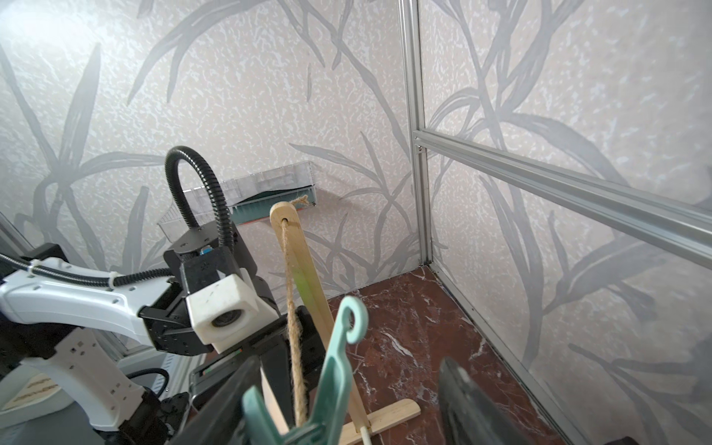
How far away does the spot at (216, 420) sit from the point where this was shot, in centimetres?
6.6 centimetres

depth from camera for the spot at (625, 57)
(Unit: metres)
0.248 metres

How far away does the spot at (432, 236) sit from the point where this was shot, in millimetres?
807 millimetres

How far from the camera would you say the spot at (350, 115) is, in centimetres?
64.0 centimetres

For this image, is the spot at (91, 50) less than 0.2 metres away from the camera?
no

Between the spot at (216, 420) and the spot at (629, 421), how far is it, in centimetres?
54.4 centimetres

